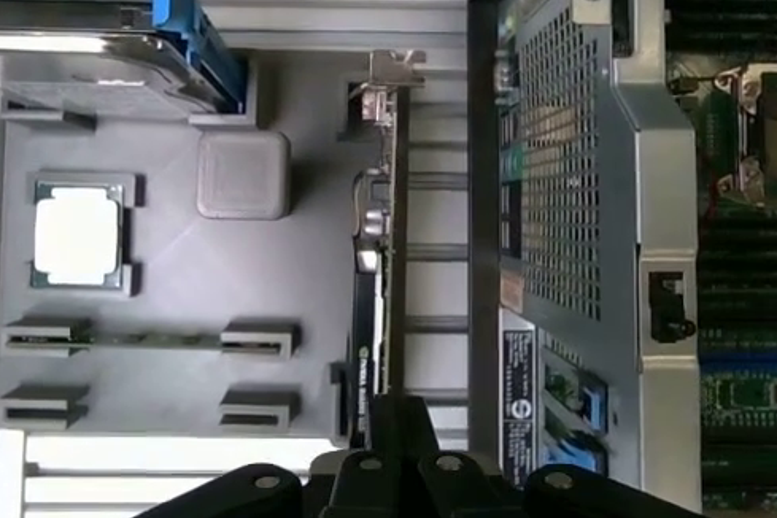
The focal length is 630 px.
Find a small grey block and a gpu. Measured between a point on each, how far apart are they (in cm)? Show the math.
Small grey block: pixel (242, 177), depth ≈ 19.9 cm
Gpu: pixel (369, 269), depth ≈ 25.8 cm
Difference across the image ≈ 5.7 cm
Depth difference = 25.8 - 19.9 = 5.9 cm
Distance = √(difference across the image² + depth difference²) = √(5.7² + 5.9²) = 8.2 cm
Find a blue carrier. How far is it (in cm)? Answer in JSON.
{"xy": [34, 29], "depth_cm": 19.0}
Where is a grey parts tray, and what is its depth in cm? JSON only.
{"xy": [161, 299], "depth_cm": 33.2}
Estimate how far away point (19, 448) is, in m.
0.337
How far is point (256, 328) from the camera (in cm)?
32.1
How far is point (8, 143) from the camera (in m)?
0.339
